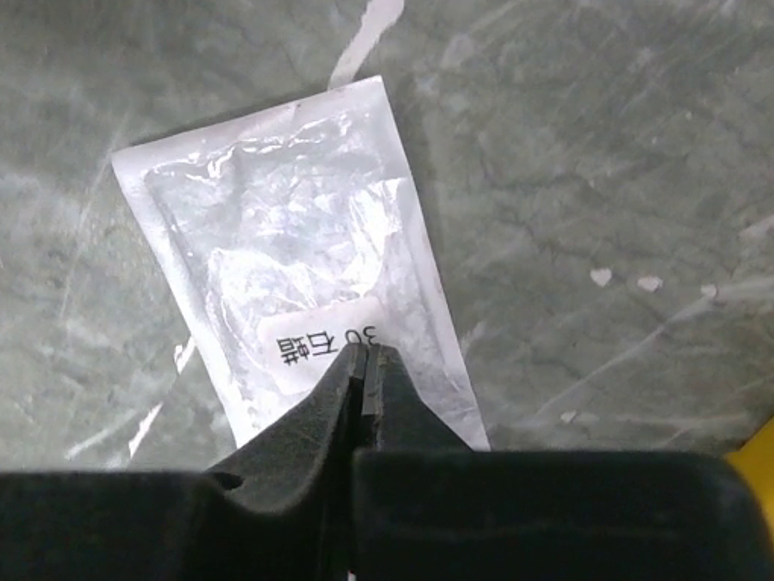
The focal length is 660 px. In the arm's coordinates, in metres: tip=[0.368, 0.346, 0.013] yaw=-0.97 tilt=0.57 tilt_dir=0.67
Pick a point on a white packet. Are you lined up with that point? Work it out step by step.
White packet: at (270, 197)
Spot straight below the gripper: (373, 353)
Gap right in the image ≈ -0.021 m
Gap up in the image ≈ 0.036 m
Image right, in the arm's axes = (cos(yaw), sin(yaw)) = (cos(-0.97), sin(-0.97)) = (0.565, -0.825)
Image up, in the arm's axes = (-sin(yaw), cos(yaw)) = (0.825, 0.565)
Move = gap right × image right + gap up × image up = -0.021 × (0.565, -0.825) + 0.036 × (0.825, 0.565) = (0.018, 0.038) m
Goal = tip + move = (0.368, 0.346) + (0.018, 0.038) = (0.386, 0.384) m
Distance to move = √(0.018² + 0.038²) = 0.042 m
Lined up (within 0.02 m)? 0.042 ≥ 0.02, so no
